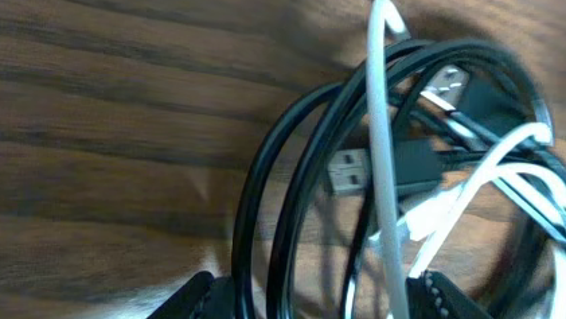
Q: Estimate the distance that separates the spot at (366, 209) and the spot at (549, 191). [centimetres] Just the number.
A: 7.1
Q: which of the spot at (549, 191) and the spot at (171, 152) does the camera see from farther away
A: spot at (549, 191)
Q: If you stretched a string from the spot at (324, 66) straight to the spot at (31, 199), how long would it be, in centimetres? Just the number.
A: 7.3
Q: What's the range from the camera to the spot at (31, 199), in centimetres? Just the number.
A: 9.1
Q: Determine whether the spot at (324, 66) or the spot at (479, 32) is closer to the camera.
A: spot at (324, 66)
Q: Say the depth of the spot at (366, 209). [centimetres] Just the number.
A: 12.5
Q: How long would a straight line from the spot at (6, 298) to the spot at (171, 152) be, in centimetres? Just the number.
A: 4.3
